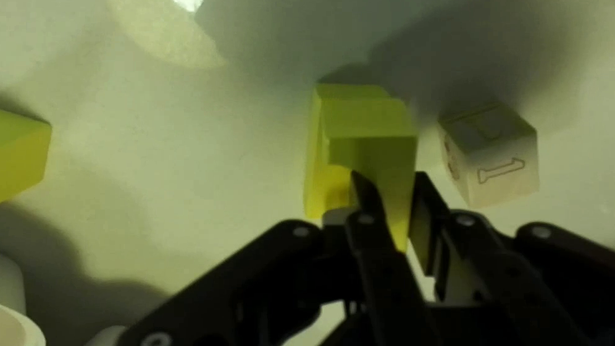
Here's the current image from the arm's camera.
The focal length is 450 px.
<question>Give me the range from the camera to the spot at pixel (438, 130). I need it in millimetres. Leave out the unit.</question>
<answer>203</answer>
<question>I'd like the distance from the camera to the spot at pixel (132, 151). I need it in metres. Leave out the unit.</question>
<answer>0.193</answer>
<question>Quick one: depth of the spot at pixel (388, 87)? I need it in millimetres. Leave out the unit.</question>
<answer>189</answer>
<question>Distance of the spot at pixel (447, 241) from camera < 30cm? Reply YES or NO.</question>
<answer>YES.</answer>
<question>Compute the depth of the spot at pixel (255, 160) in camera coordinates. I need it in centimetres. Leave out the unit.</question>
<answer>20.2</answer>
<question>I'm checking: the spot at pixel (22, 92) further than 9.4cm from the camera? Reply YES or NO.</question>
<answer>YES.</answer>
